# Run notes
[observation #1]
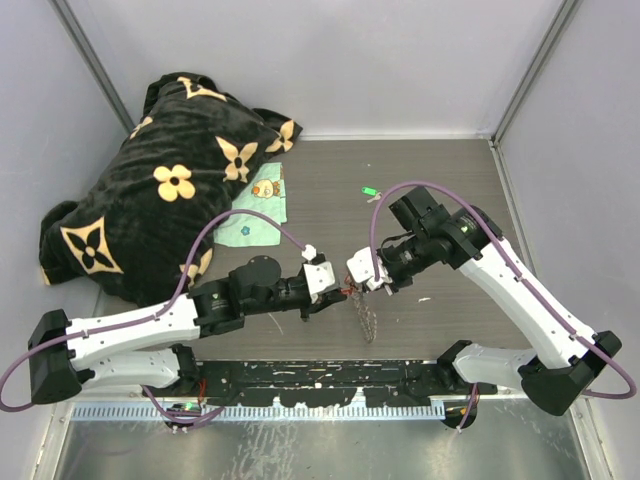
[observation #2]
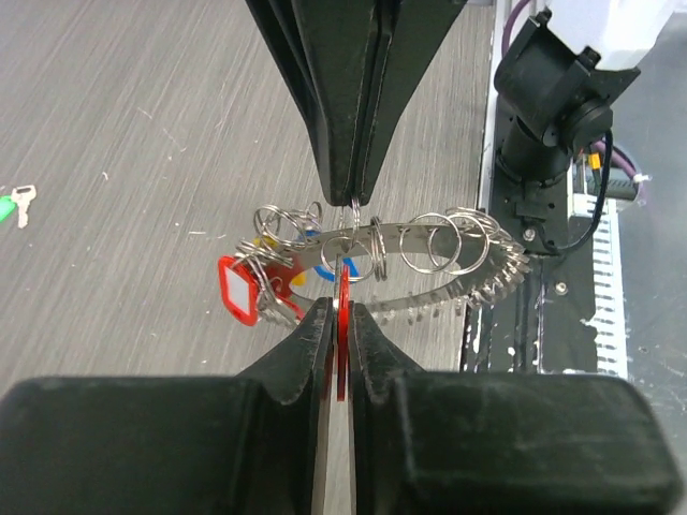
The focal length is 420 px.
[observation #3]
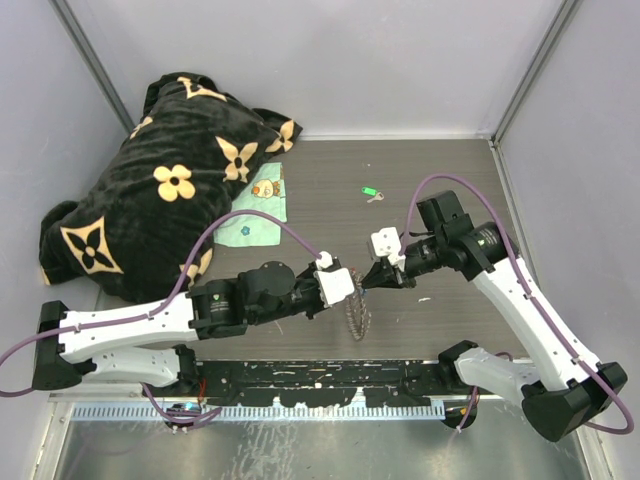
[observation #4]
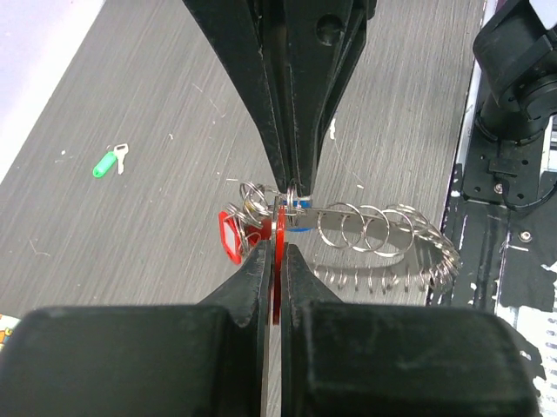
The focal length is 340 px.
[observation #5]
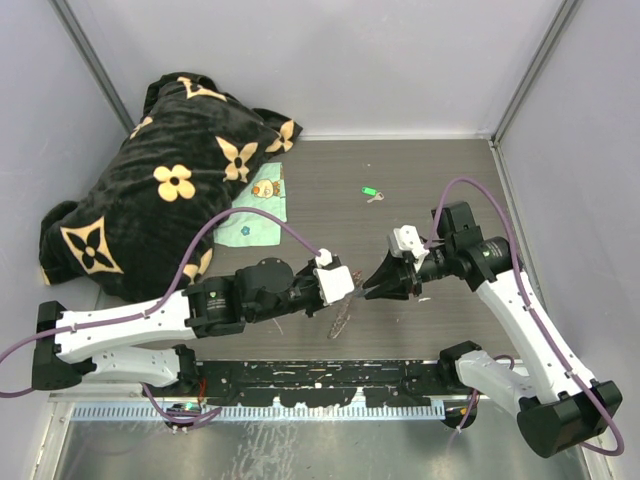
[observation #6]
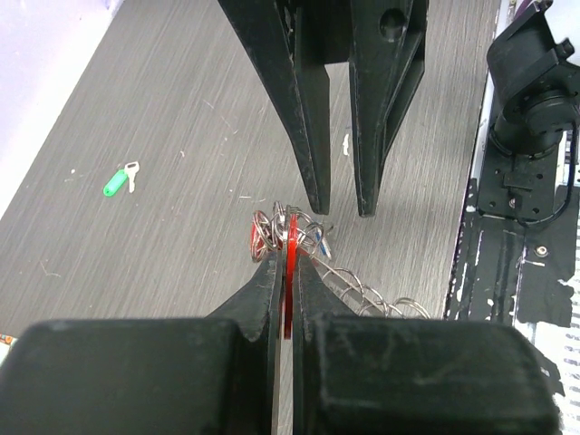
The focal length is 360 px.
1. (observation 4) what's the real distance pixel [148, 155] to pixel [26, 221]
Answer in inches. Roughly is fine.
9 inches
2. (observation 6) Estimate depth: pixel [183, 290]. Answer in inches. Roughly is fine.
18 inches
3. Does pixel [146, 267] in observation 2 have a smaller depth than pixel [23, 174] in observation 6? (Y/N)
Y
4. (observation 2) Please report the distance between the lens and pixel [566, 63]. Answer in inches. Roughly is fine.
11 inches
